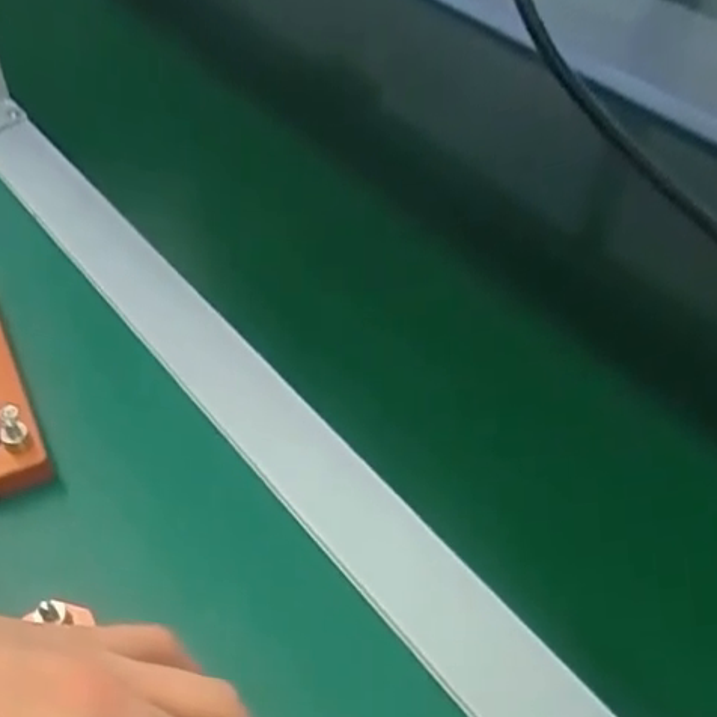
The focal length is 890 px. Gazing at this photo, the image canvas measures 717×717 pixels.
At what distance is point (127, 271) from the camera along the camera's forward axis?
0.519m

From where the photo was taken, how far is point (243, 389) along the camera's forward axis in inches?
17.61

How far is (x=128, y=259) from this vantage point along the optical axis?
1.704ft

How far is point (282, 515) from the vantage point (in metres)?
0.378

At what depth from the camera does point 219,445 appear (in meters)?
0.405

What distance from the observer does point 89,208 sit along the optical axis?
0.544 metres

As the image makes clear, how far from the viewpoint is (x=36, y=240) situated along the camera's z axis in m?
0.512

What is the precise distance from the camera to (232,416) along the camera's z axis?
454mm

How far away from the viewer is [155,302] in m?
0.499
